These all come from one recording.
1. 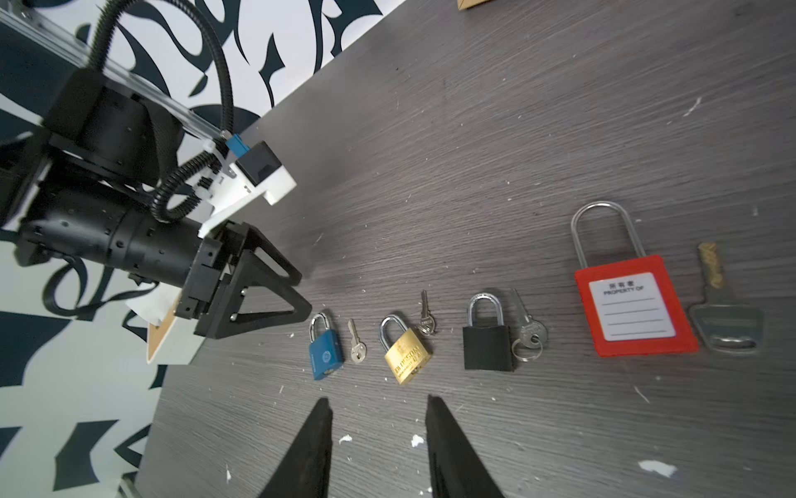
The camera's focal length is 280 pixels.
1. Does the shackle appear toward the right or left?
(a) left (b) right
(b)
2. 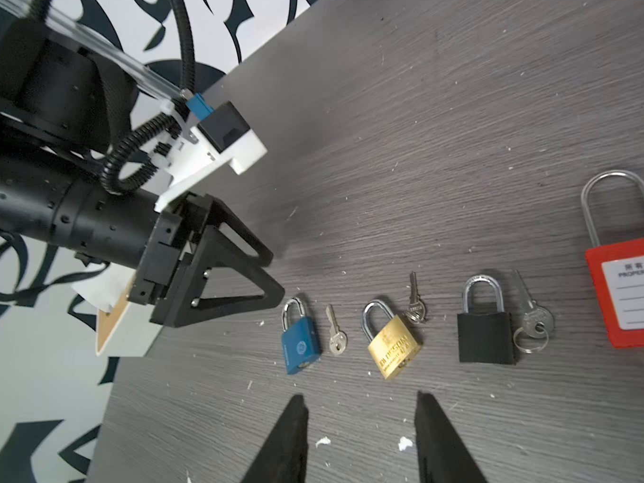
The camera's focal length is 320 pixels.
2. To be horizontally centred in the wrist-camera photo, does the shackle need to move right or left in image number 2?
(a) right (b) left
(b)
